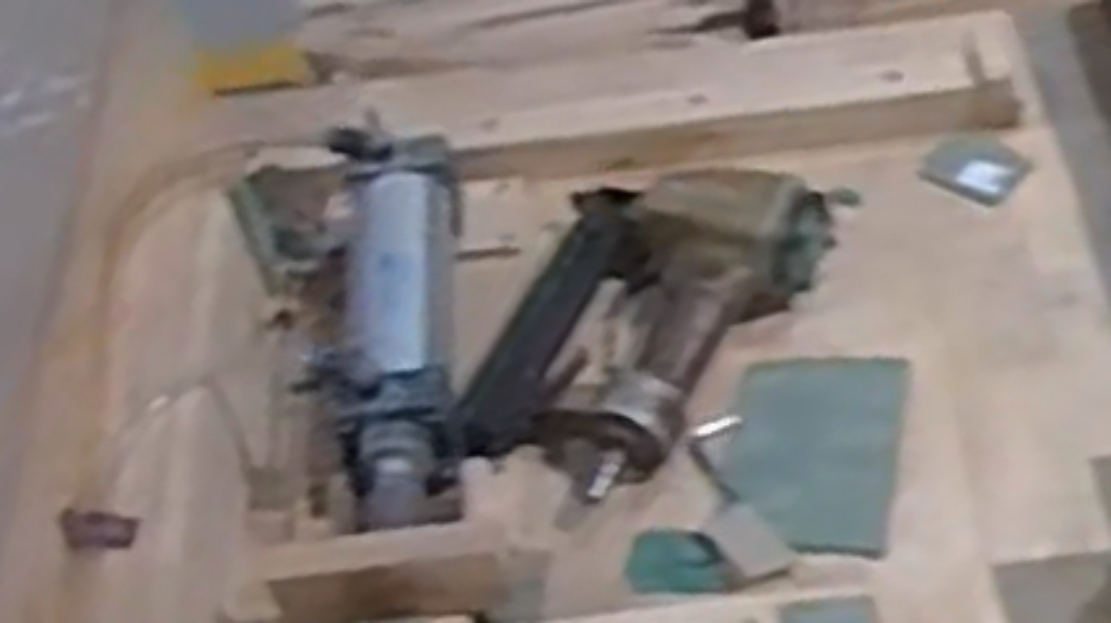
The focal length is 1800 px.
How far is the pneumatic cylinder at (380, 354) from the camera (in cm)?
101.4
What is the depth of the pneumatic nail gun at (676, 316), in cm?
103.9
